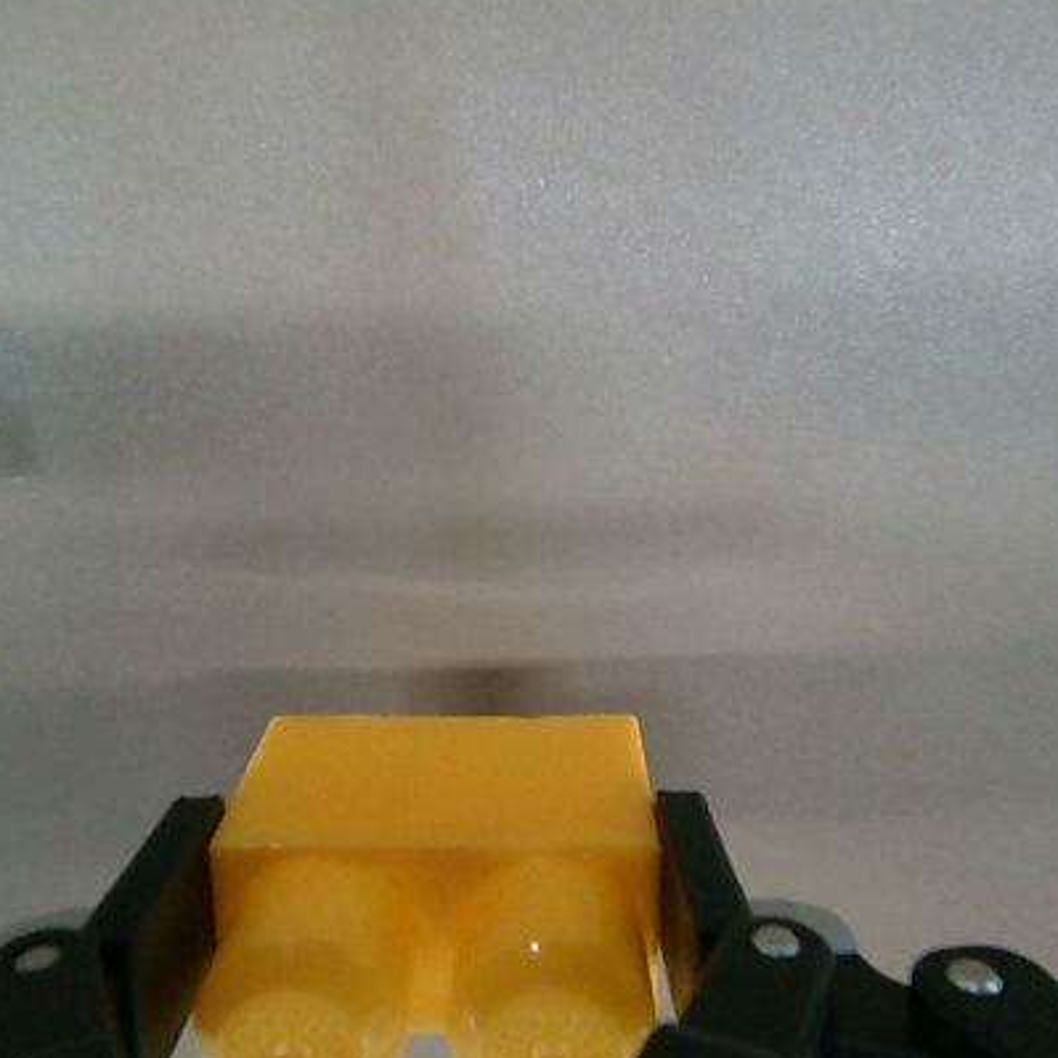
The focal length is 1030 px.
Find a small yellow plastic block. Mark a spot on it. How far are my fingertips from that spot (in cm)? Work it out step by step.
Where the fingertips would meet: at (442, 837), depth ≈ 16.4 cm
Small yellow plastic block: at (449, 873), depth ≈ 13.9 cm
Ahead = object depth - fingertip depth = 13.9 - 16.4 = -2.5 cm
Right of the fingertips ≈ 0.3 cm
Down from the fingertips ≈ -0.5 cm
Straight-line distance = √(ahead² + right² + down²) = √((-2.5)² + 0.3² + (-0.5)²) = 2.6 cm
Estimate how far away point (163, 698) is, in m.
0.212
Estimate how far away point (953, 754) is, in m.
0.218
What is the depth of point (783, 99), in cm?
19.5
